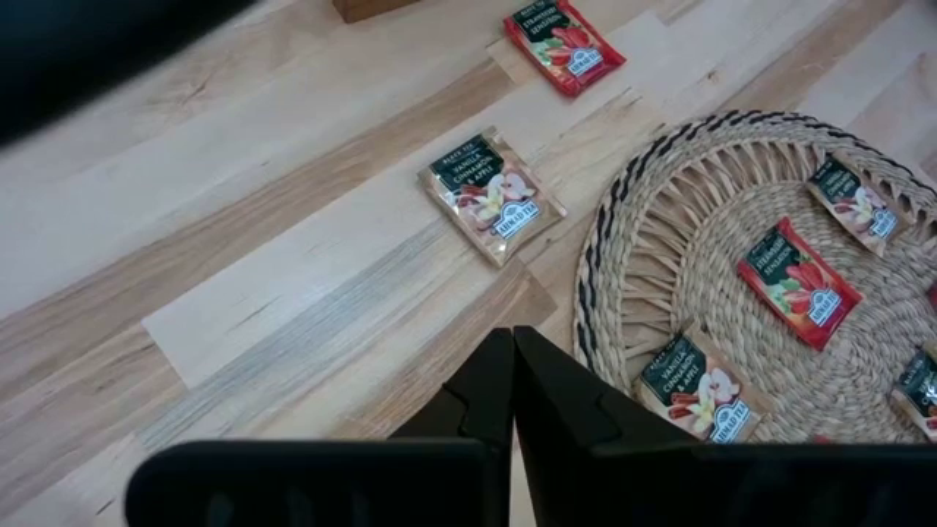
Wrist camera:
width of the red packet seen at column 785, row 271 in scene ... 7.0 cm
